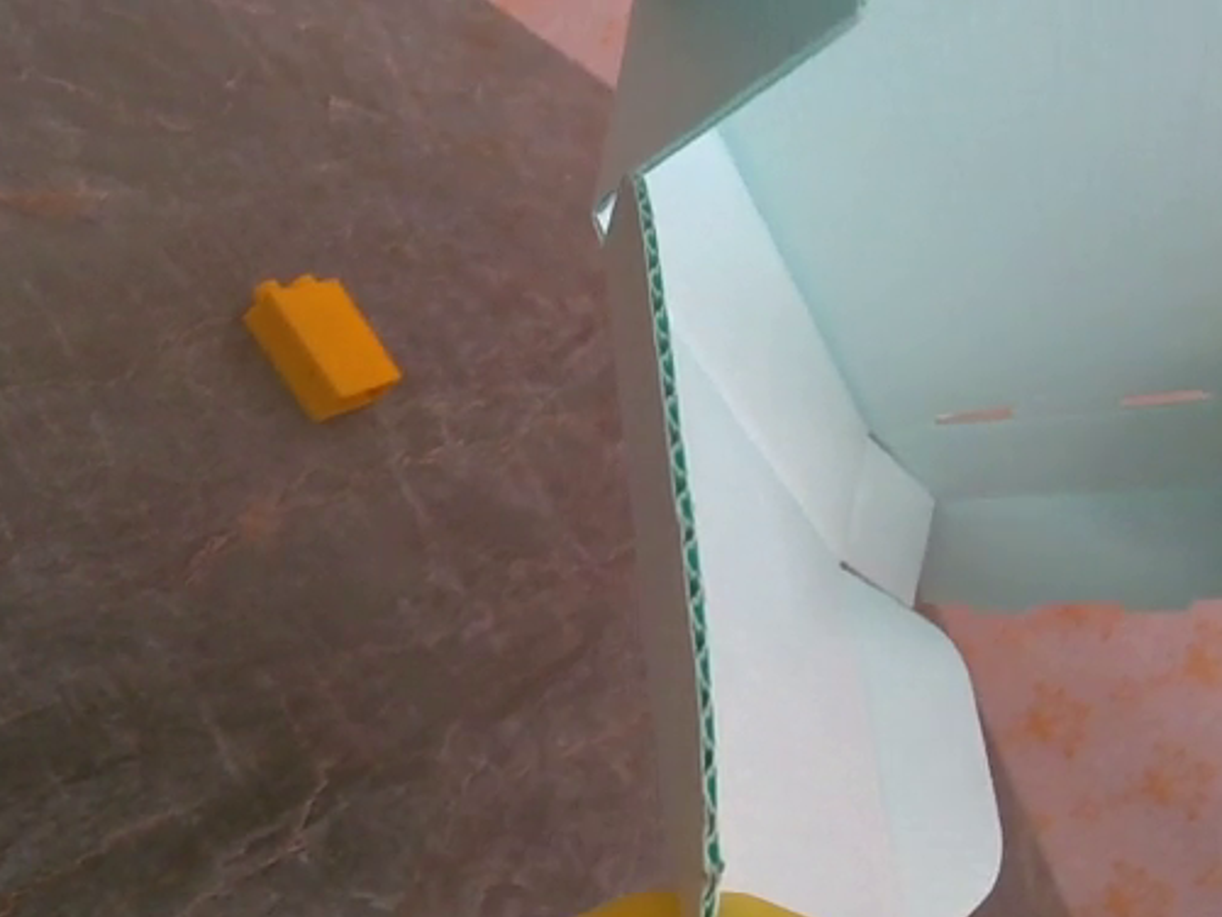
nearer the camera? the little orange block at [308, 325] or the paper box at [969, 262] That would be the paper box.
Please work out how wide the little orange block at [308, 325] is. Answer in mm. It measures about 44 mm.
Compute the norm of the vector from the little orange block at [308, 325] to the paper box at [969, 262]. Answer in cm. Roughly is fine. They're about 20 cm apart.
